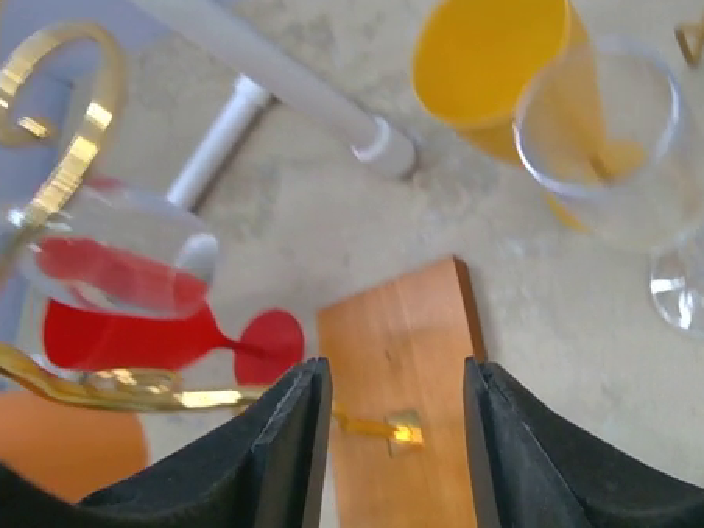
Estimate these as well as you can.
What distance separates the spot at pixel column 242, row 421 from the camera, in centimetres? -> Approximately 10.5 centimetres.
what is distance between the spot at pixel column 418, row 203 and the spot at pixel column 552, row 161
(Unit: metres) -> Approximately 0.283 metres.
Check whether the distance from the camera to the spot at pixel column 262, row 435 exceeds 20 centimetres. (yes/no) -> No.
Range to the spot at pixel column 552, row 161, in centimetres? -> Approximately 22.6 centimetres.
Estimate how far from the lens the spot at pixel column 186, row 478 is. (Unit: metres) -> Approximately 0.081 metres.
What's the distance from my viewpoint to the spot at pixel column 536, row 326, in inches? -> Approximately 16.6 inches.
